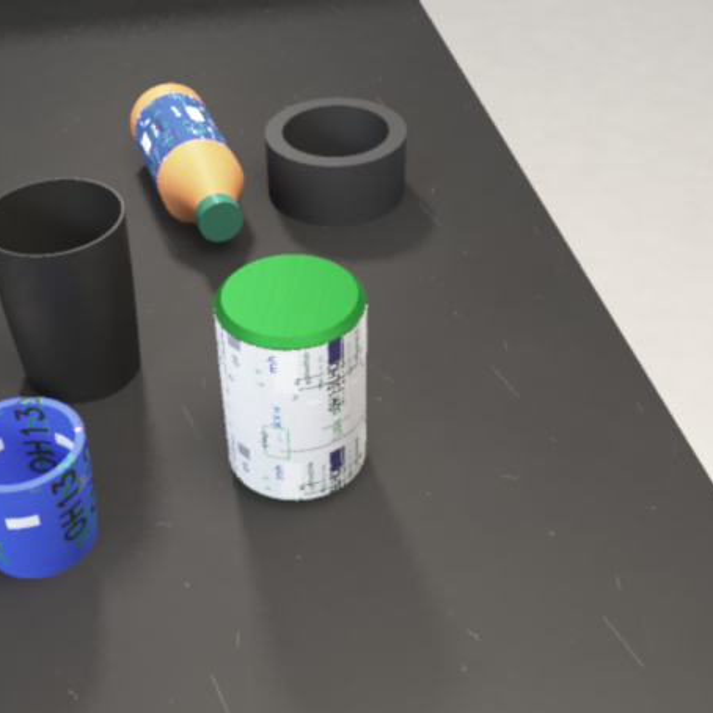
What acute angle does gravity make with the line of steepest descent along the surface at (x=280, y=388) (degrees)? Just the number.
0
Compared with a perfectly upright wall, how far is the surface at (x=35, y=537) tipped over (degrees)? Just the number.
4
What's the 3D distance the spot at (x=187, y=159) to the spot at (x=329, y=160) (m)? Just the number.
0.096
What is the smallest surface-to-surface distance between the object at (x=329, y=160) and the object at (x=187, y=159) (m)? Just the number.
0.022
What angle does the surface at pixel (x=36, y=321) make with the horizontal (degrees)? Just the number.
87
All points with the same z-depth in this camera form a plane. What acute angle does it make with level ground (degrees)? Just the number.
50
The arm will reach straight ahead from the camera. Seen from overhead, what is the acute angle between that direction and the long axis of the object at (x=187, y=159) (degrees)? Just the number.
21
